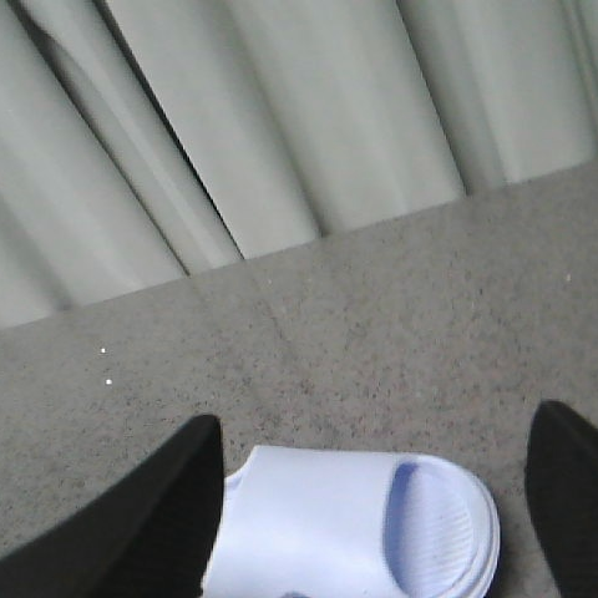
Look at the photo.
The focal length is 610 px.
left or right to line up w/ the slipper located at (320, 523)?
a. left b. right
a
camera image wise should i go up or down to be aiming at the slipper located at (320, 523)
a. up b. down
b
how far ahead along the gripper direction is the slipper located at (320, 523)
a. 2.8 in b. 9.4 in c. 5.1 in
c
